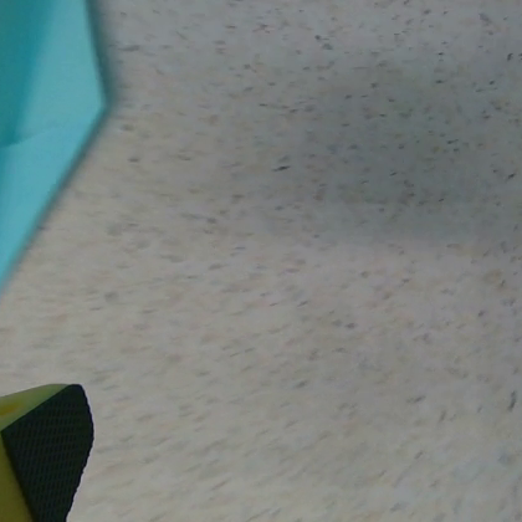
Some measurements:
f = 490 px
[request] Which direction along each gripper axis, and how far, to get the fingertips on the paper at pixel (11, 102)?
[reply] In the end effector's frame, the offset from the fingertips to the paper at pixel (11, 102) is 6.1 inches left, 0.9 inches up and 6.9 inches forward.
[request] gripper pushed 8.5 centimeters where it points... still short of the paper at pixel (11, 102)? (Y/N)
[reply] Y
